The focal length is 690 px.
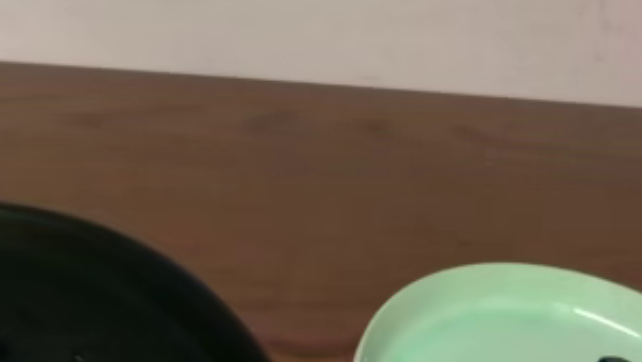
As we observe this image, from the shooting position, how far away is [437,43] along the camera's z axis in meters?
0.611

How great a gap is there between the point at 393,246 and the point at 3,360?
0.229 meters

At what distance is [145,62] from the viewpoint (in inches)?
23.59

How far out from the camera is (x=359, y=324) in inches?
14.15

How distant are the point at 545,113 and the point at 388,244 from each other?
0.879 feet

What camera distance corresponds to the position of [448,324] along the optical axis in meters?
0.347

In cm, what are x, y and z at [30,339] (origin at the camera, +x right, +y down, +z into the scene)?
(-13.8, 7.6, 31.2)

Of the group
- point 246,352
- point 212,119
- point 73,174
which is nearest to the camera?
point 246,352

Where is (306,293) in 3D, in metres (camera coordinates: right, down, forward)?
(-0.009, 0.061, 0.375)

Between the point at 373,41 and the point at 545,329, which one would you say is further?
the point at 373,41

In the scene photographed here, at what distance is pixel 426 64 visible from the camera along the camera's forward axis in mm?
621

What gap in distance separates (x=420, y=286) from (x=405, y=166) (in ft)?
0.592

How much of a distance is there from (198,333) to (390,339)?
9.0 centimetres

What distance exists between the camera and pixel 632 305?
0.353 m

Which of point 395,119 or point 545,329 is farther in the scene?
point 395,119

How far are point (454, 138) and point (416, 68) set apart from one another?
9.2cm

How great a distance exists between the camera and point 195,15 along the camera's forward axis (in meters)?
0.581

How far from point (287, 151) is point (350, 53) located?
0.472ft

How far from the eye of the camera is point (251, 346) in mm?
312

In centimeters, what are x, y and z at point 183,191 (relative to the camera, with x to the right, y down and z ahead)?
(-9.1, 0.7, 44.4)

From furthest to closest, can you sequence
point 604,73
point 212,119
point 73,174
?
point 604,73
point 212,119
point 73,174

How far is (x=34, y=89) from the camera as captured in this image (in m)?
0.547
